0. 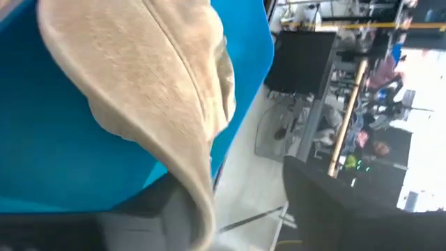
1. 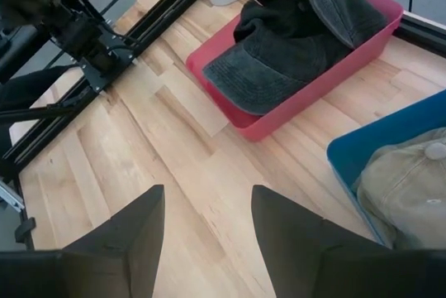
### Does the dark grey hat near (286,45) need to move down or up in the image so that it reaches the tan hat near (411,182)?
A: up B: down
B

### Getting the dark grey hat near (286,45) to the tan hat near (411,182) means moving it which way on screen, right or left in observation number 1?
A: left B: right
B

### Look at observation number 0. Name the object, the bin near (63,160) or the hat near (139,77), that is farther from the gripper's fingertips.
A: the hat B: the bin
B

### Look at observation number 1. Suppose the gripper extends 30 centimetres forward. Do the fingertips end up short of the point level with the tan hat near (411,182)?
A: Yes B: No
B

